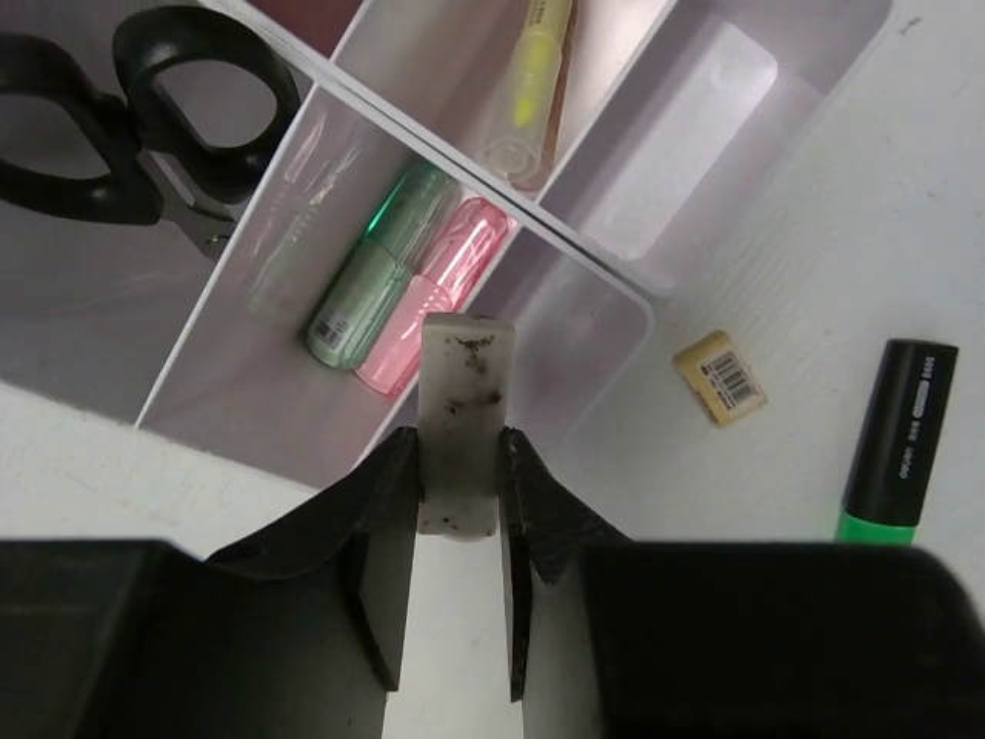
Does the small eraser near column 713, row 368 measure less than 0.04 m from side to side?
(a) No (b) Yes
(b)
Compute the real length of the small eraser near column 713, row 368.
(a) 0.02 m (b) 0.03 m
(b)
What is the depth value of the yellow marker near column 514, row 150?
(a) 0.14 m (b) 0.25 m (c) 0.46 m (d) 0.08 m
(a)
